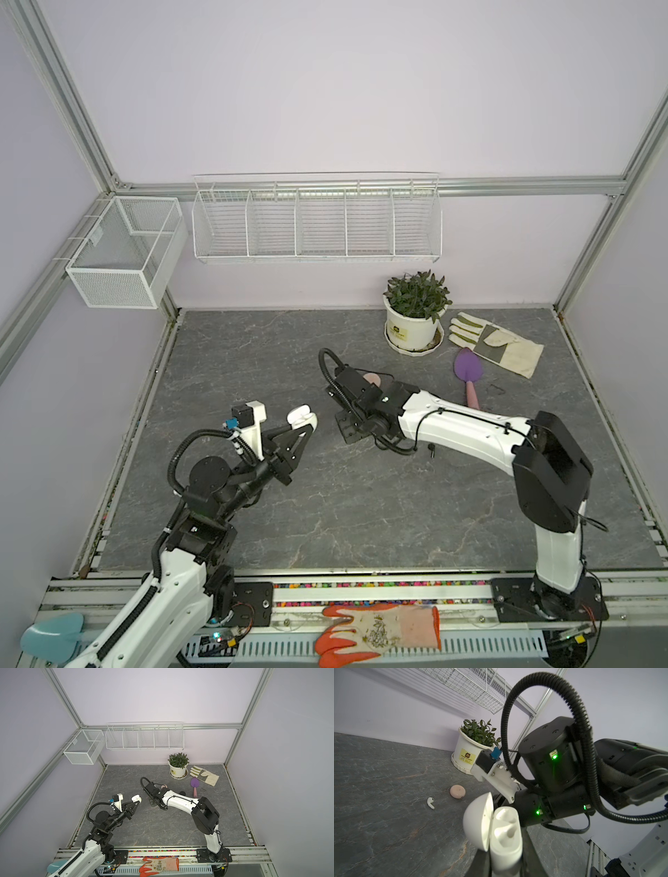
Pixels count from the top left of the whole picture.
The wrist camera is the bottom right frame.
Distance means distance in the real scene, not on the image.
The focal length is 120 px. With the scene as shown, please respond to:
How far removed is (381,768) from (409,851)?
243mm

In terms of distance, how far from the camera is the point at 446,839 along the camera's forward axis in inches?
10.78

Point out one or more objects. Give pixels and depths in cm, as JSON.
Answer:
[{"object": "white charging case", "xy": [505, 830], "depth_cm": 7.0}]

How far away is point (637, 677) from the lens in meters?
0.560

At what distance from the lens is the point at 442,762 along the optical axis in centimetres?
49.0

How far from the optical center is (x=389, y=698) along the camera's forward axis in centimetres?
38.9

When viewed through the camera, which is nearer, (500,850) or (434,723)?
(500,850)

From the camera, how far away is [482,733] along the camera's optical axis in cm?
47.6

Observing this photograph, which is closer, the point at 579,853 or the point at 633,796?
the point at 633,796

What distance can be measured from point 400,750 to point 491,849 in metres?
0.516

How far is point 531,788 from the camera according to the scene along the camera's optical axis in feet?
0.534

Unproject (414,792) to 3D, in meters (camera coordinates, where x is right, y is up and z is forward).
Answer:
(-0.244, -0.056, 0.324)

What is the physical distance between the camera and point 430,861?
0.229m

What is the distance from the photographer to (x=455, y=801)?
1.215 feet

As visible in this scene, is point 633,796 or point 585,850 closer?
point 633,796

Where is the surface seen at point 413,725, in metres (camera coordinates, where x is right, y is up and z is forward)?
(-0.361, 0.170, 0.472)

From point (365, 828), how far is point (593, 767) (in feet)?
1.222

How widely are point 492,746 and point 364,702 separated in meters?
0.424
